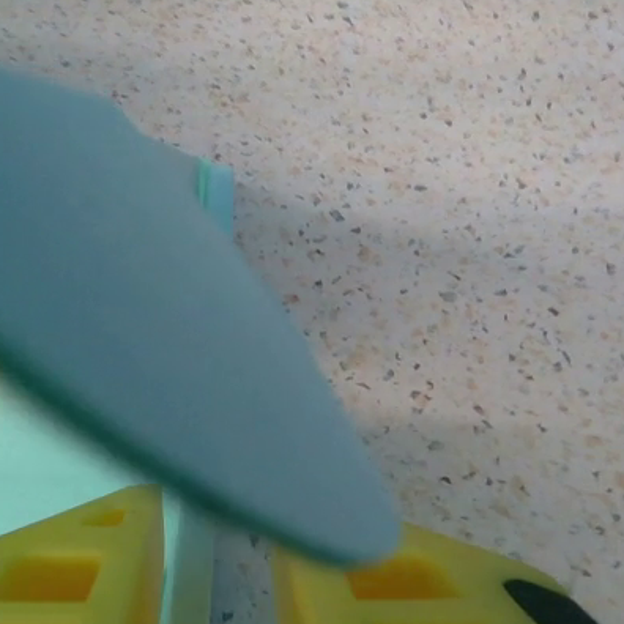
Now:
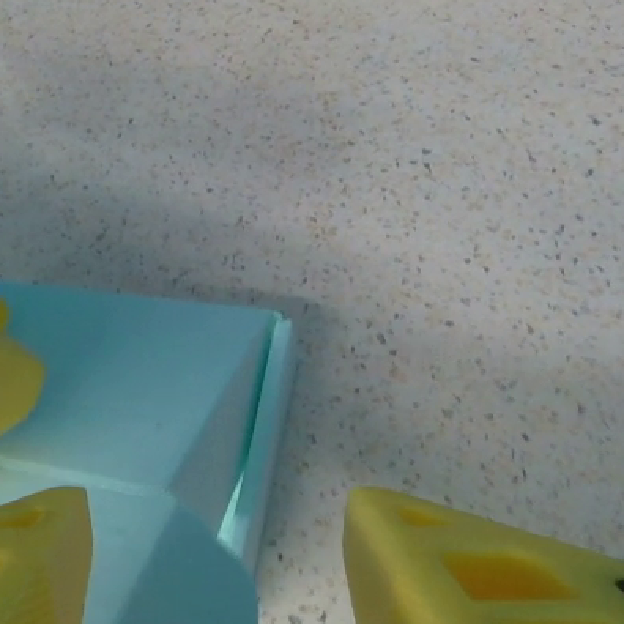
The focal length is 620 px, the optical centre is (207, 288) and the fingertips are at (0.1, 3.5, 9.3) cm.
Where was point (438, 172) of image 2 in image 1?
[363, 25]
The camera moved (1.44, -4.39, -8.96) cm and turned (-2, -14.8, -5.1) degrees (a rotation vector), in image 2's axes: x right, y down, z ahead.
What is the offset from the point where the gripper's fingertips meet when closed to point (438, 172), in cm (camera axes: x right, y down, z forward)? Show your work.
Same point in image 1: (363, 25)
Lens distortion: small
Without the rotation = (363, 25) rotated by (2, 14.8, 5.1) degrees = (582, -8)
Disparity in y = -8 - 172 = -180 px
Pixels from centre = -8 - 288 = -296 px
Depth = (focal length * move down - pixels from centre * move ahead) / disparity = (620 * (-4.39) - (-296) * (-8.96)) / (-180) = (-2721.8 - 2652.16) / (-180) = -5373.96 / (-180) = 29.9 cm
Right of the camera = (x - centre x) * depth / focal length = (438 - 207) * 29.9 / 620 = 11.1 cm
Down from the camera = (y - centre y) * depth / focal length = (172 - 288) * 29.9 / 620 = -5.6 cm
From the fingertips = (right, down, depth) - fingertips = (11.1, -5.6, 29.9) - (0.1, 3.5, 9.3) = (11.0, -9.1, 20.6) cm
Would the fingertips close on that exact spot? no
